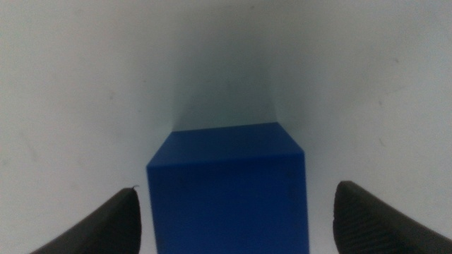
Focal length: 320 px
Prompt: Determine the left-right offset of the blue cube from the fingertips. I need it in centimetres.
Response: 0.3 to the left

